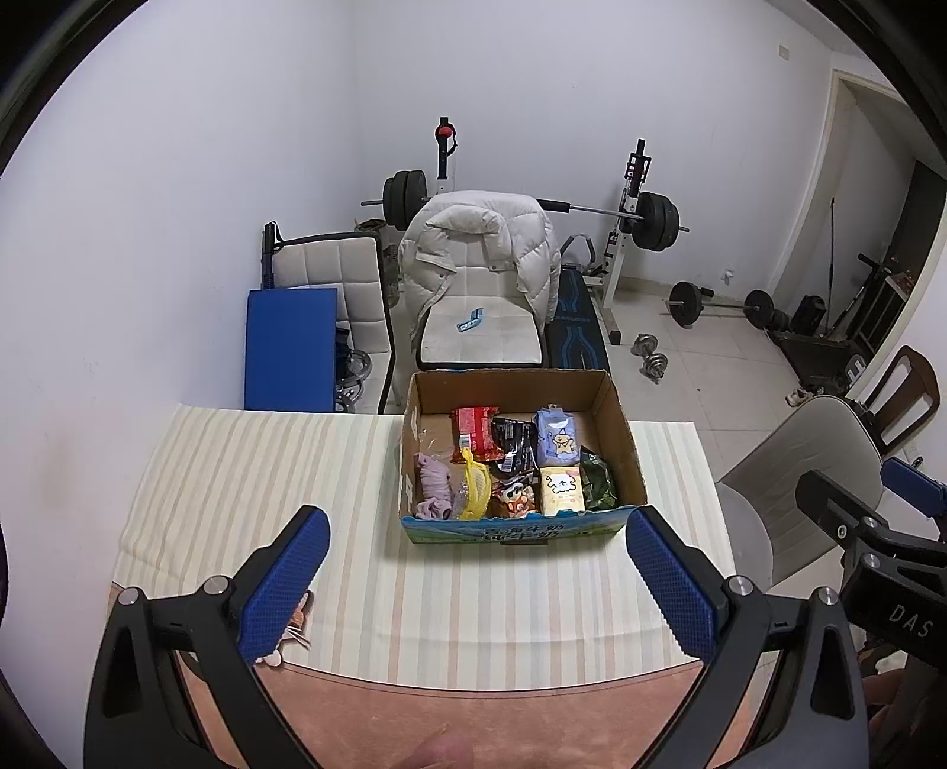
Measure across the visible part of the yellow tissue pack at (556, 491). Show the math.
Physical span ≈ 6.1 cm
Edges: (540, 492), (582, 491)
Span in the image = √((582 - 540)² + (492 - 491)²) = 42 px
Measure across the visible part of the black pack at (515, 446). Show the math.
Physical span ≈ 5.8 cm
Edges: (498, 446), (534, 446)
Span in the image = 534 - 498 = 36 px
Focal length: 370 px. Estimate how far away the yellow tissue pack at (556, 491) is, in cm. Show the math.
Distance from the camera = focal length × physical span / span in the image = 370 × 6.1 / 42 = 53.7 cm
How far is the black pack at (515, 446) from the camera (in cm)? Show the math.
Distance from the camera = focal length × physical span / span in the image = 370 × 5.8 / 36 = 59.6 cm
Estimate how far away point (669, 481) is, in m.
0.56
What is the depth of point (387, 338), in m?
1.13
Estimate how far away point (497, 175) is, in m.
1.67
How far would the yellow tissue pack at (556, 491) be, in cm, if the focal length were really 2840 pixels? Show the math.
Distance from the camera = focal length × physical span / span in the image = 2840 × 6.1 / 42 = 412.5 cm
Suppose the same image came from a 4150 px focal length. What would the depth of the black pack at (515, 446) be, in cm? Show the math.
Distance from the camera = focal length × physical span / span in the image = 4150 × 5.8 / 36 = 668.6 cm
